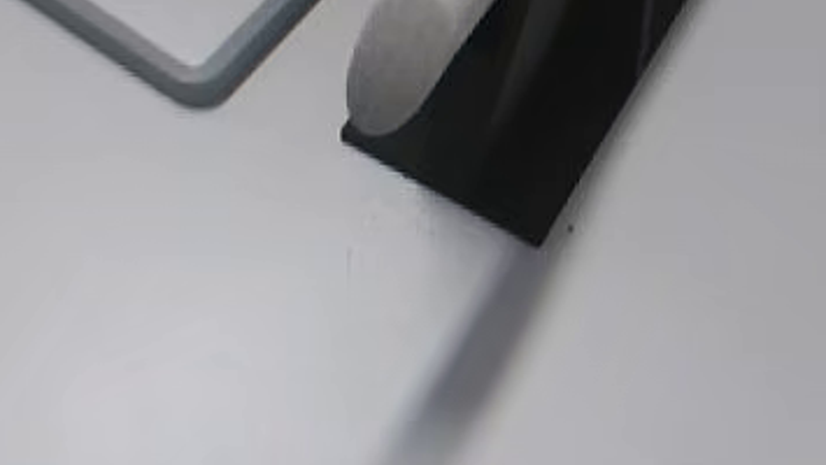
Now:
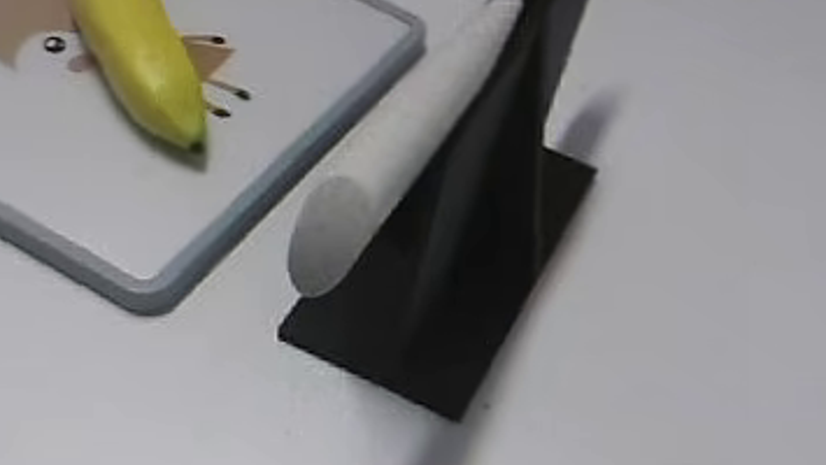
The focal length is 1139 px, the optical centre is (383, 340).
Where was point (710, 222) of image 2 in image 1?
out of view
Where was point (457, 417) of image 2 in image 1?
[538, 241]
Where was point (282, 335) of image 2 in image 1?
[347, 137]
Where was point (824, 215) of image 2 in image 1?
out of view
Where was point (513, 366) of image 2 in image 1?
[605, 180]
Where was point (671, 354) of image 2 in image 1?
[789, 171]
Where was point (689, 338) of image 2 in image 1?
[813, 151]
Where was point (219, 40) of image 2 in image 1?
out of view
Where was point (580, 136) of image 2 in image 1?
out of view
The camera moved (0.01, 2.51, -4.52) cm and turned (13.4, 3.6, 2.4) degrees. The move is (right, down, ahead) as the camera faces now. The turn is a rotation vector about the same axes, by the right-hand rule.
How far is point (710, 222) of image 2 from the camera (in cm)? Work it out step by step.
Same point in image 1: out of view, so can't triangulate
Estimated depth ≈ 50.6 cm
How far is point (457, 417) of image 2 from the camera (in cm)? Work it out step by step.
Same point in image 1: (538, 241)
Lens distortion: small
Without the rotation = (538, 241) rotated by (-13.4, -3.6, -2.4) degrees = (467, 504)
Disparity in y = 504 - 417 = 87 px
Pixels from centre = 504 - 340 = 164 px
Depth = (focal length · move down - pixels from centre · move ahead) / disparity = (1139 · 2.51 - 164 · (-4.52)) / 87 = (2858.89 - (-741.28)) / 87 = 3600.17 / 87 = 41.4 cm
